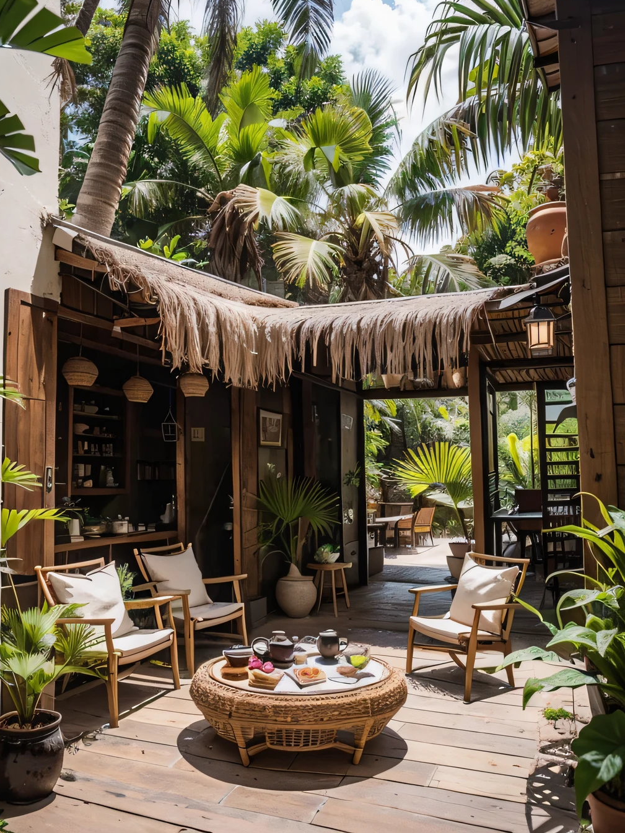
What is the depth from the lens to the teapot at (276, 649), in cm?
368.4
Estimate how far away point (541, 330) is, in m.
4.965
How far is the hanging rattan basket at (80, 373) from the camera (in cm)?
520.3
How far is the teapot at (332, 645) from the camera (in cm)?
375.2
